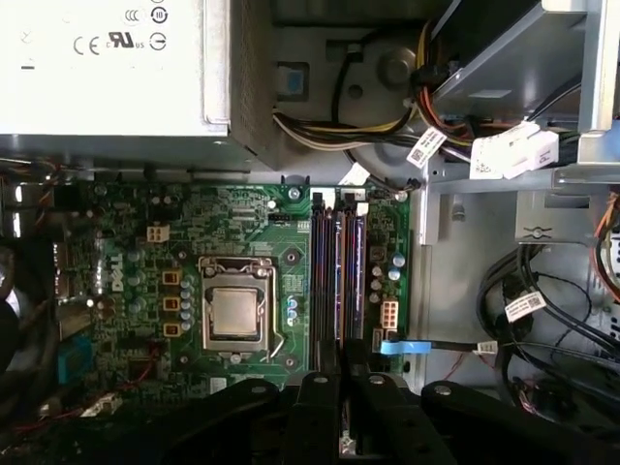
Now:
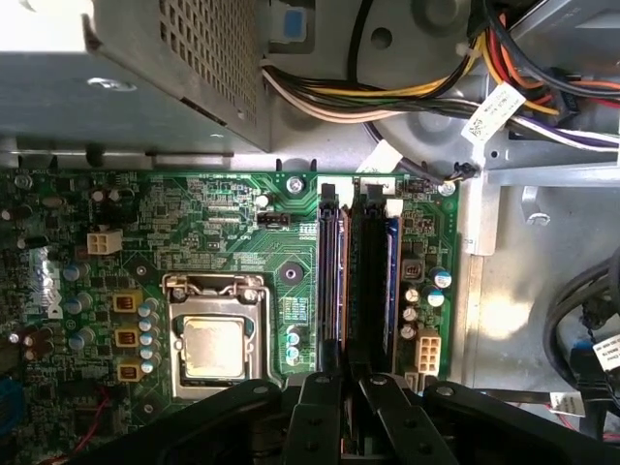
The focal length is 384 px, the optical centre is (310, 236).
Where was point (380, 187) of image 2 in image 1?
[353, 195]
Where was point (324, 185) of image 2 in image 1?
[314, 193]
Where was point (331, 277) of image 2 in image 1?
[320, 260]
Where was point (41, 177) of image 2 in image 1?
[111, 188]
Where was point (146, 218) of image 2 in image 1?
[187, 217]
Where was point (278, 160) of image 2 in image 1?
[282, 176]
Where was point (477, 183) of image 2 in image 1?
[424, 193]
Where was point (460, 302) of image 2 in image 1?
[415, 279]
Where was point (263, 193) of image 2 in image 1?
[271, 199]
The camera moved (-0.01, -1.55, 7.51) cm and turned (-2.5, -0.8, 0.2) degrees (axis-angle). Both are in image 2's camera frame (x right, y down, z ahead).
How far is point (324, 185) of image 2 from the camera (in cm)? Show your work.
Match in image 1: (314, 193)
Lens distortion: small
Corrected for the turn = (314, 193) rotated by (2.5, 0.8, -0.2) degrees = (319, 176)
Parallax in y = 176 − 185 = -9 px, too small to triangulate
Estimated depth ≈ 16.6 cm
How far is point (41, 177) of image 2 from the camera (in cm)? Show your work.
Match in image 1: (111, 188)
Lens distortion: small
Corrected for the turn = (111, 188) rotated by (2.5, 0.8, -0.2) degrees = (116, 172)
Parallax in x = 116 − 41 = 75 px
Pixels from centre = 116 − 310 = -194 px
Depth = (focal length × move right − pixels from centre × move ahead) ÷ parallax = (384 × (-0.01) − (-194) × 7.51) ÷ 75 = (-3.84 − (-1456.94)) ÷ 75 = 1453.1 ÷ 75 = 19.4 cm
